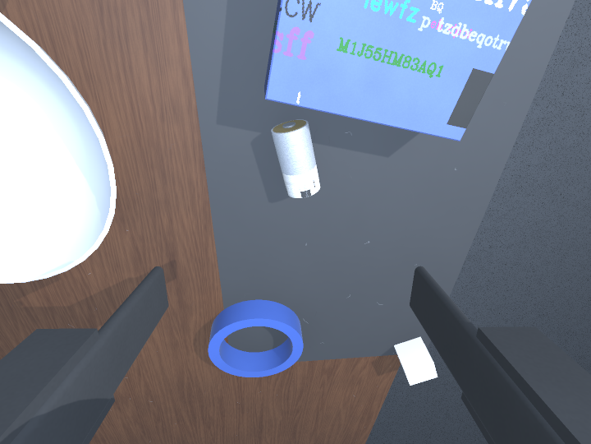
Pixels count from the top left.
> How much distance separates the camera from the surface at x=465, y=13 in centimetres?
The depth is 16.1 centimeters.
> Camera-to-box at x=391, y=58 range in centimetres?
Around 16.9 centimeters.
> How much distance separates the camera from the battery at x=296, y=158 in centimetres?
I'd estimate 21.0 centimeters.
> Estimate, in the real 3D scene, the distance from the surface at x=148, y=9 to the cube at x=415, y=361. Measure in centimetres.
About 40.3 centimeters apart.
